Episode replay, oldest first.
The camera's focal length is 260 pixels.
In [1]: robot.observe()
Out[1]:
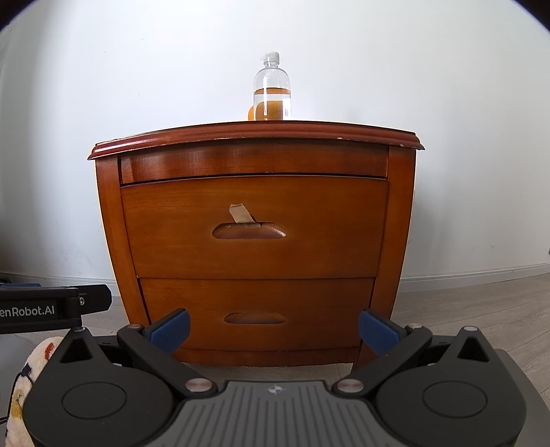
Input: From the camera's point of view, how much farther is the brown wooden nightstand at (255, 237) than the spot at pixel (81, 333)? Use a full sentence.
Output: From the viewpoint, the brown wooden nightstand at (255, 237) is farther than the spot at pixel (81, 333) by approximately 0.283 m.
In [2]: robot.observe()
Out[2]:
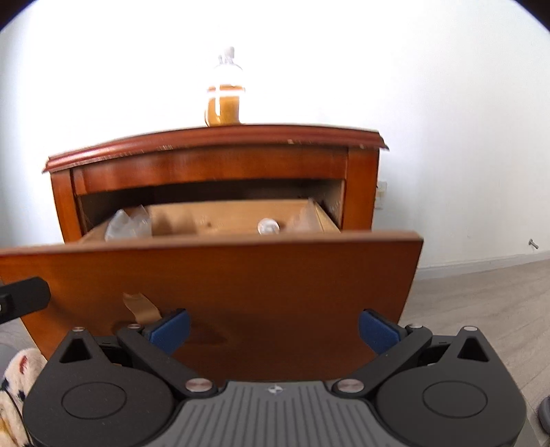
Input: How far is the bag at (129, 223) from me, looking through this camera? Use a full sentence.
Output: The distance between the lens and the bag at (129, 223) is 0.340 m.
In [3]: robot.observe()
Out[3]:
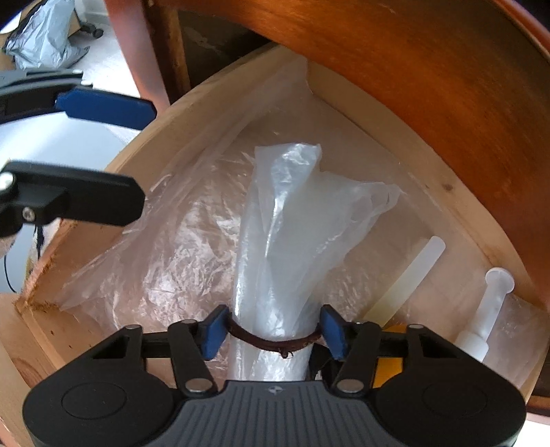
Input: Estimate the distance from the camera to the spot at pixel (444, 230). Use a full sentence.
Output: The spot at pixel (444, 230) is at a depth of 0.245 m.
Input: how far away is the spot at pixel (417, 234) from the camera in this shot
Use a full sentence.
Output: The camera depth at the spot at pixel (417, 234) is 0.241 m.
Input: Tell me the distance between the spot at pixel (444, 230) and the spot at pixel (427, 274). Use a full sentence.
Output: A string stretched from the spot at pixel (444, 230) to the spot at pixel (427, 274) would measure 0.058 m.
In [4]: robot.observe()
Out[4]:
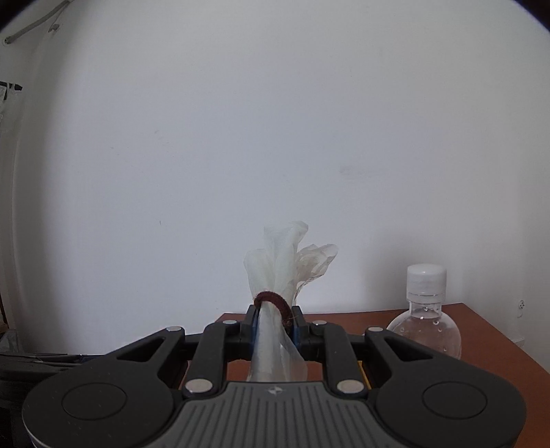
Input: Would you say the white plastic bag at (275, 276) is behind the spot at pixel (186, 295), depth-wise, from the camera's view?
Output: no
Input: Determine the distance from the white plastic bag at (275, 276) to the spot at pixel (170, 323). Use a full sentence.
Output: The real-world distance between the white plastic bag at (275, 276) and the spot at pixel (170, 323) is approximately 0.495 m.
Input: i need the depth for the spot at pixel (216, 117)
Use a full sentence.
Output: The estimated depth of the spot at pixel (216, 117) from the camera is 0.468 m.
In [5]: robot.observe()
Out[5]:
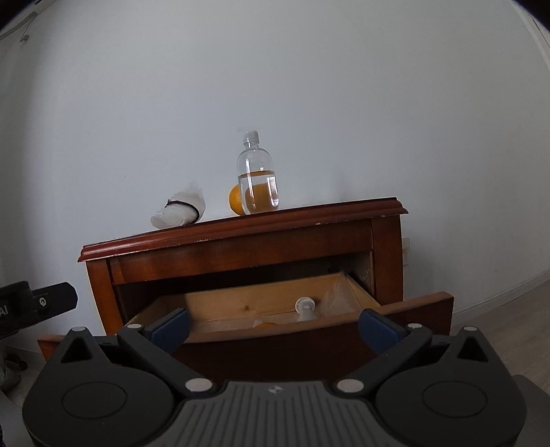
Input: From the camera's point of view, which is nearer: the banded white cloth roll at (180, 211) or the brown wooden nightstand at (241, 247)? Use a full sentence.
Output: In this photo, of the banded white cloth roll at (180, 211) and the brown wooden nightstand at (241, 247), the one closer to the camera is the brown wooden nightstand.
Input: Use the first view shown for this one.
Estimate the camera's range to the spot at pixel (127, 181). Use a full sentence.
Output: Looking through the camera, the spot at pixel (127, 181) is about 0.325 m away.
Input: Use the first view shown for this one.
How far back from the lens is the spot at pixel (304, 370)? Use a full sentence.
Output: The estimated depth of the spot at pixel (304, 370) from the camera is 0.538 m.
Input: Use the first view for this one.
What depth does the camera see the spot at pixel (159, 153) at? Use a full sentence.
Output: The camera is separated from the spot at pixel (159, 153) by 0.313 m.
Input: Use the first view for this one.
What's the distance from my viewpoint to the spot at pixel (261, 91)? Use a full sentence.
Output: Relative to the camera, the spot at pixel (261, 91) sits at a depth of 0.349 m.
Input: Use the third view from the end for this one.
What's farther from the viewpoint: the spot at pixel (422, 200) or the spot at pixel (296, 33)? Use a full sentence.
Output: Between the spot at pixel (422, 200) and the spot at pixel (296, 33), the one lying at greater depth is the spot at pixel (422, 200).
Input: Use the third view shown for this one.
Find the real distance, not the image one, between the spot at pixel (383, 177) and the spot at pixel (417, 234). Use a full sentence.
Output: distance from the spot at pixel (383, 177) to the spot at pixel (417, 234) is roughly 0.071 m
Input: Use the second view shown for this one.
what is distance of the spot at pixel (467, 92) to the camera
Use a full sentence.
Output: The depth of the spot at pixel (467, 92) is 0.616 m.
